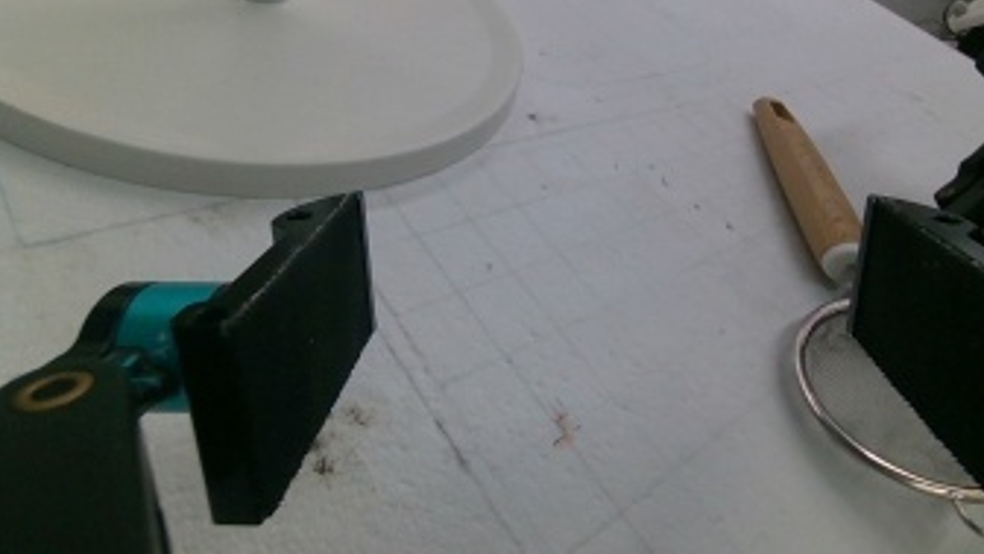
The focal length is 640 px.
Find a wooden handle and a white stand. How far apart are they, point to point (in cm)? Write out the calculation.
Wooden handle: pixel (824, 212), depth ≈ 24.7 cm
White stand: pixel (177, 86), depth ≈ 19.2 cm
Gap across the image ≈ 22.4 cm
Depth gap = 24.7 - 19.2 = 5.5 cm
Distance = √(gap across the image² + depth gap²) = √(22.4² + 5.5²) = 23.1 cm
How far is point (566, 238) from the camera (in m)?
0.213
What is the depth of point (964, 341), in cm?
7.6
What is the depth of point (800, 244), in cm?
25.6
